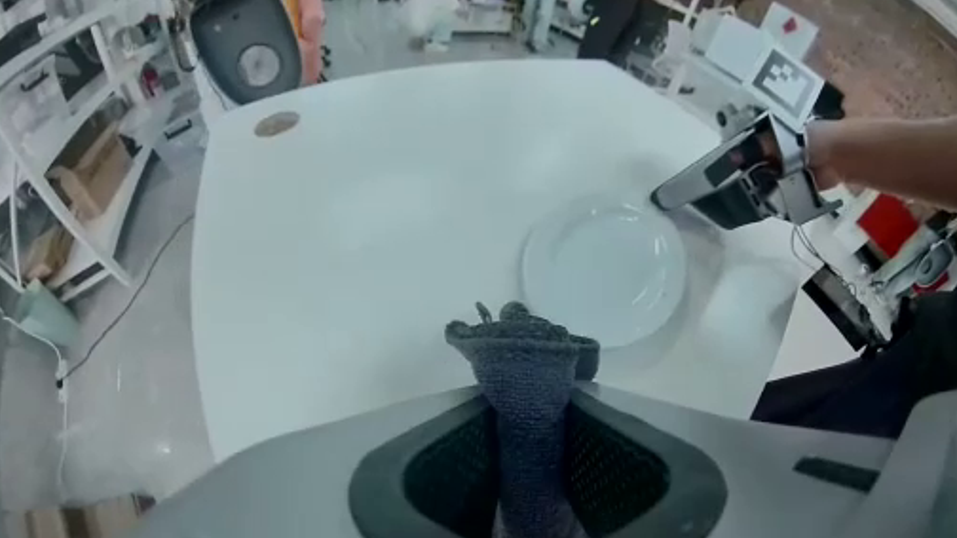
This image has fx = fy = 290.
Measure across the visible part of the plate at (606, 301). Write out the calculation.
Real span: about 13.7 cm
Edge pixels: (526, 244), (681, 295)
Span in pixels = sqrt((681 - 526)^2 + (295 - 244)^2) = 163 px
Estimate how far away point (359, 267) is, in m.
0.203
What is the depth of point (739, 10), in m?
2.394
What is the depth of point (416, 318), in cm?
18.9
